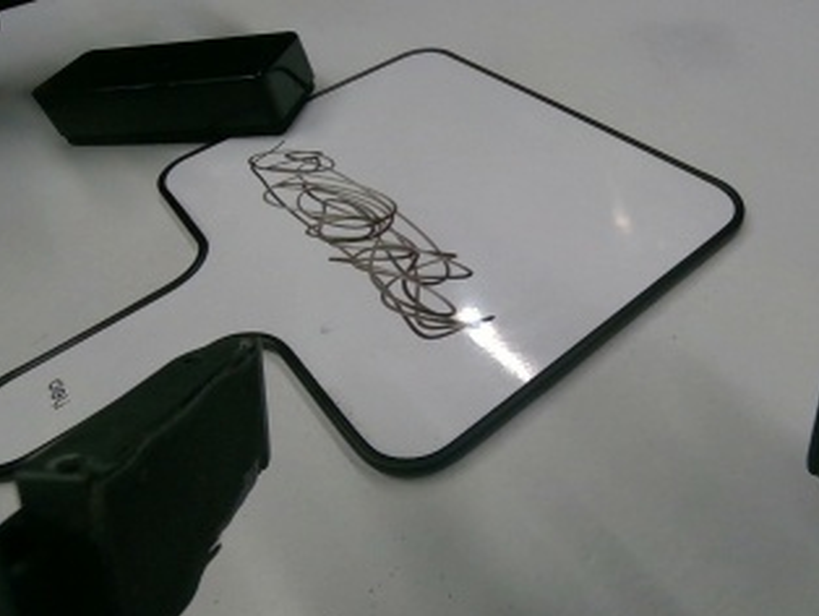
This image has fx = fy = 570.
- Suppose a half-photo thumbnail must include the eraser. Which half, right or left, should it show?
- Left
- Looking through the camera, which side of the eraser does the scribble not sit on, right or left?
- Left
- If detections are sorted by top-left-origin y in ascending order, which comes first, the scribble or the eraser?
- The eraser
